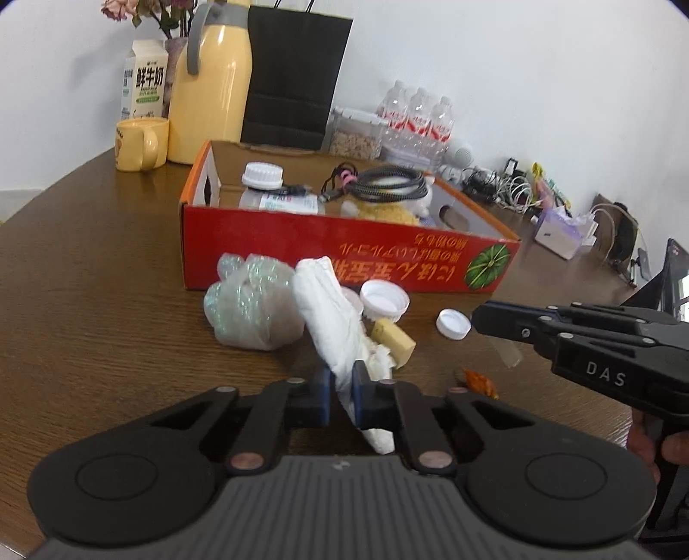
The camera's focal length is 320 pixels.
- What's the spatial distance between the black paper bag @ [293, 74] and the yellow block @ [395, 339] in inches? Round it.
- 23 inches
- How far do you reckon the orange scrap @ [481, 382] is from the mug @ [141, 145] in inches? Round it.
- 21 inches
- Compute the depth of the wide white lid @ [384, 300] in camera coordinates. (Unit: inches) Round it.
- 10 inches
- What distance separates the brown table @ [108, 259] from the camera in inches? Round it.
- 9 inches
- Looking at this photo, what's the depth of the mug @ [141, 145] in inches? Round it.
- 15 inches
